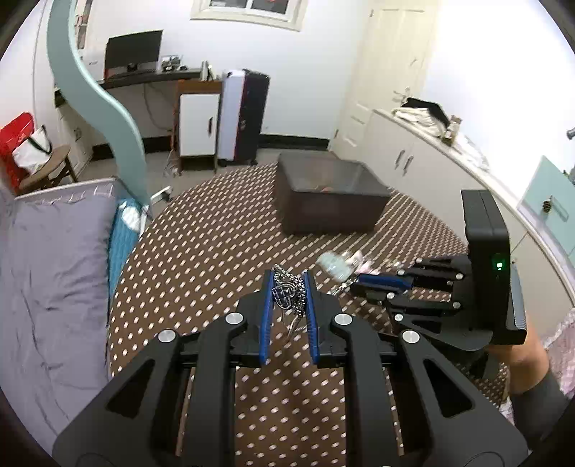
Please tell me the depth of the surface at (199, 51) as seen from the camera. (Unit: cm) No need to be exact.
135 centimetres

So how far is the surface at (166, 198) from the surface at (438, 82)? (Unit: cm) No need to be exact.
205 centimetres

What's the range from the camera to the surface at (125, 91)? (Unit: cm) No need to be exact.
129 centimetres

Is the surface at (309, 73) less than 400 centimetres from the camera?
yes

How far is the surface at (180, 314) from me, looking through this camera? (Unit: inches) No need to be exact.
7 inches

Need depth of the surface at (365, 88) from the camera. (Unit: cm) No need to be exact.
180 centimetres

